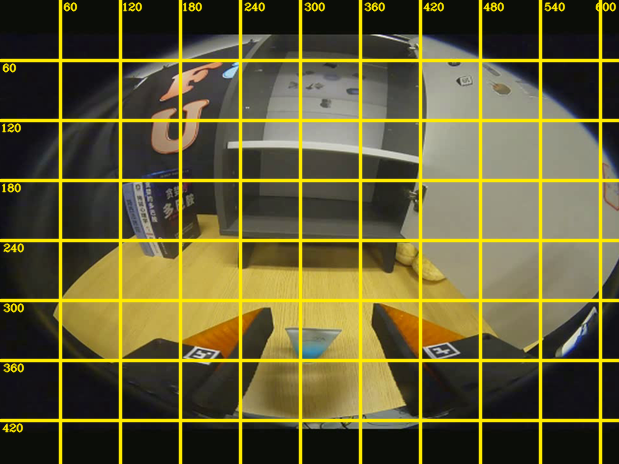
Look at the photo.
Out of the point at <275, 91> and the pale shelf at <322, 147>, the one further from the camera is the point at <275, 91>.
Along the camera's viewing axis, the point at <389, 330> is 10.2 cm out.
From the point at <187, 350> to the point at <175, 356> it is 0.8 cm.
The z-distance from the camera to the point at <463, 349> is 5.8 cm.
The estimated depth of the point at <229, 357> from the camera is 7.6 cm.
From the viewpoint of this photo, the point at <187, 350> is 6.8 cm away.
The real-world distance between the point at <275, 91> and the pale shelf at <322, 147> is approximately 38.4 cm.
